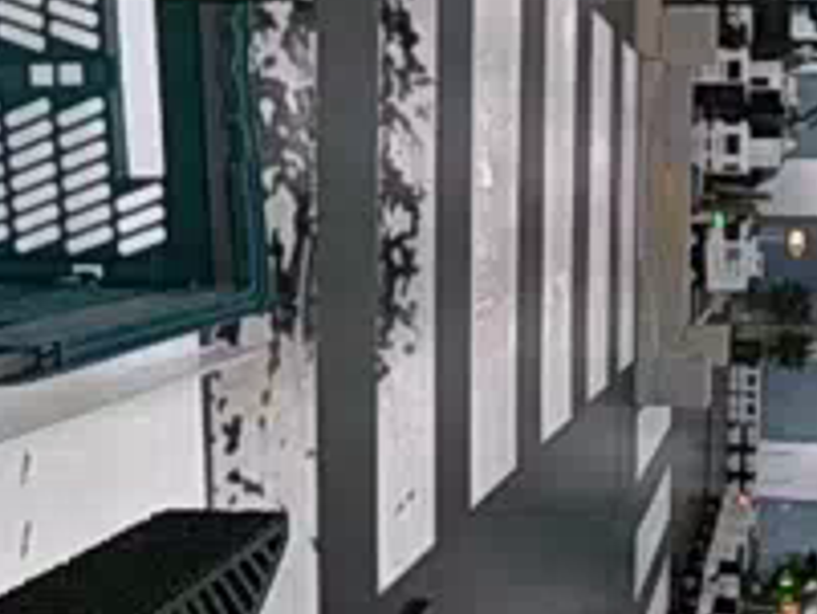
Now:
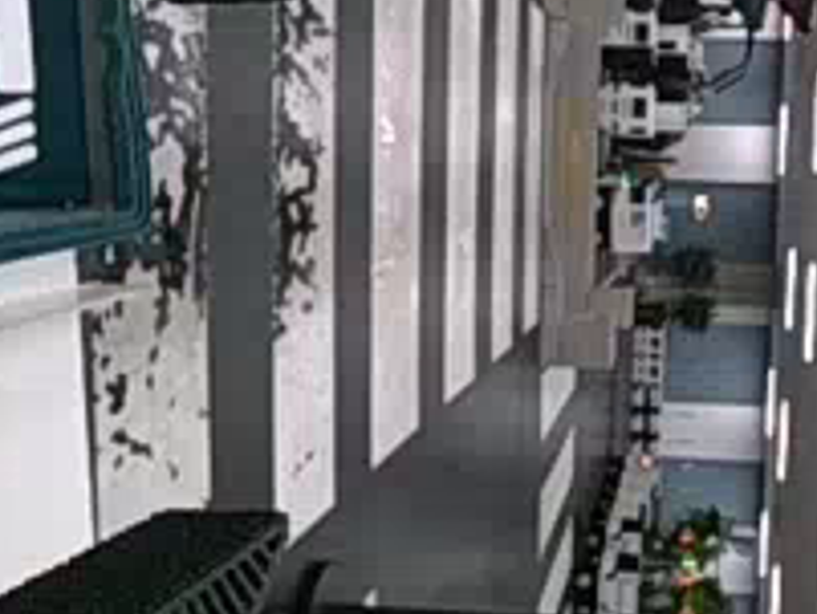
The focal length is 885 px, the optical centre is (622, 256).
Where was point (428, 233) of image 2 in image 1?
[526, 273]
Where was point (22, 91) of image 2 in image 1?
[153, 176]
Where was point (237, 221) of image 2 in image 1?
[344, 266]
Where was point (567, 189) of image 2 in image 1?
[661, 227]
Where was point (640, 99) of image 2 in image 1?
[733, 136]
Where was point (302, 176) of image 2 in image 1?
[405, 221]
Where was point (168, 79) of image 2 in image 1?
[282, 132]
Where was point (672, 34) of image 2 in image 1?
[764, 70]
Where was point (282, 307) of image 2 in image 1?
[385, 348]
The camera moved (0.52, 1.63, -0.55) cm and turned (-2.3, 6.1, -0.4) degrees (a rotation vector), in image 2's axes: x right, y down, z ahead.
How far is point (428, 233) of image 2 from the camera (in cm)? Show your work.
In image 1: (526, 273)
Lens distortion: small
Corrected for the turn = (526, 273) rotated by (2.3, -6.1, 0.4) degrees = (429, 236)
Shift in y = 236 − 233 = 3 px, too small to triangulate
Depth by eye ≈ 375.6 cm
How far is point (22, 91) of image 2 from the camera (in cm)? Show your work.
In image 1: (153, 176)
Lens distortion: small
Corrected for the turn = (153, 176) rotated by (2.3, -6.1, 0.4) degrees = (23, 130)
Shift in y = 130 − 91 = 39 px
Pixels from centre = 130 − 256 = -126 px
Depth = (focal length × move down − pixels from centre × move ahead) ÷ shift = (885 × 1.63 − (-126) × (-0.55)) ÷ 39 = (1442.55 − 69.3) ÷ 39 = 1373.25 ÷ 39 = 35.2 cm
